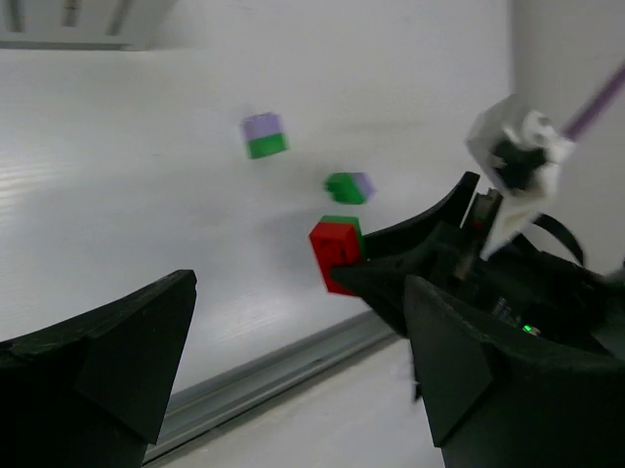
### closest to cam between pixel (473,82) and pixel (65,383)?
Pixel (65,383).

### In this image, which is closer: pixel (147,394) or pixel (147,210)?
Pixel (147,394).

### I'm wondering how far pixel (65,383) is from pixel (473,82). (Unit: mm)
~717 millimeters.

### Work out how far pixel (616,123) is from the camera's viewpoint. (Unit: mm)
~640 millimeters.

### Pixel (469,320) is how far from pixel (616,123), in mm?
~754 millimeters.

